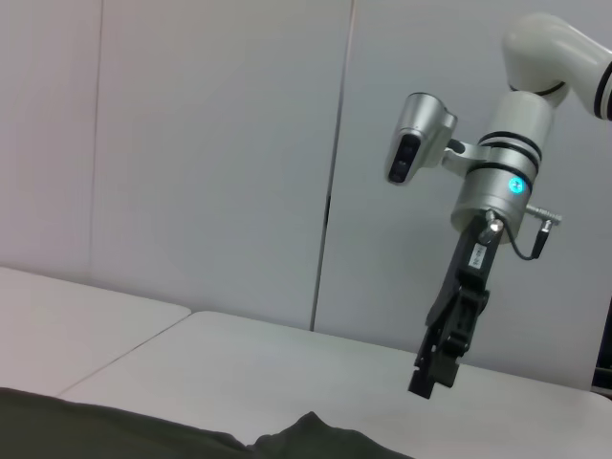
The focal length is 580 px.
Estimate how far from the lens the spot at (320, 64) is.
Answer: about 813 mm
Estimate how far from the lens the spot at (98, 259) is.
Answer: about 958 mm
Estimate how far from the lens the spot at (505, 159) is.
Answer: about 523 mm
